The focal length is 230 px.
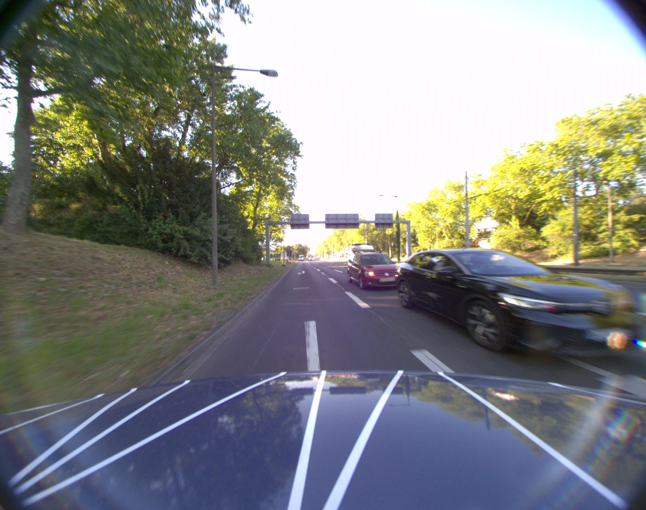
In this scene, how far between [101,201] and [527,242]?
56.1m

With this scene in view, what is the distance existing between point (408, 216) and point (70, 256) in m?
75.7

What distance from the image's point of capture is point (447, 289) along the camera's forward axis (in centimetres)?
409

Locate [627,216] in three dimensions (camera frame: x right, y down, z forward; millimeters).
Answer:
(42253, -5762, 31591)

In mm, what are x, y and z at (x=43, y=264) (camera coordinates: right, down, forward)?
(-7428, 196, 5994)

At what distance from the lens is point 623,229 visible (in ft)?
95.8

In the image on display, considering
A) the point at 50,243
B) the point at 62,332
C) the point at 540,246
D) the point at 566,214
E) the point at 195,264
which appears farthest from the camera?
the point at 540,246

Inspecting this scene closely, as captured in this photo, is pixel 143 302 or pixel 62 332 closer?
pixel 62 332

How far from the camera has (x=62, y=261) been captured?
6.47 metres

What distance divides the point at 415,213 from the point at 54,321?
243ft

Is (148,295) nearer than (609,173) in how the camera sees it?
Yes

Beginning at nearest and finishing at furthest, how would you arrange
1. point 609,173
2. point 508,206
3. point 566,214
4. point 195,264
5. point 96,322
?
point 96,322 < point 195,264 < point 609,173 < point 566,214 < point 508,206

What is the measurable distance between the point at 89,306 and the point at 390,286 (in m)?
8.94

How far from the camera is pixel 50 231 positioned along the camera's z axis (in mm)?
10714

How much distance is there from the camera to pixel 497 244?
4350 cm

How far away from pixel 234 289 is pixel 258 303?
303 cm

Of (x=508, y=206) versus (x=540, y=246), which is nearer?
(x=508, y=206)

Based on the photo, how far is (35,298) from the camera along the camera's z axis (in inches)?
187

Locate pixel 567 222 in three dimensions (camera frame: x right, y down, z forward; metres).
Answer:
(33.71, -4.89, 31.50)

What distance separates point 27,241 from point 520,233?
57388 mm

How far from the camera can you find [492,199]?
38.2 metres

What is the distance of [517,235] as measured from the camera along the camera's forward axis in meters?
41.8

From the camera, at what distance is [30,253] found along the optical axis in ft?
20.0
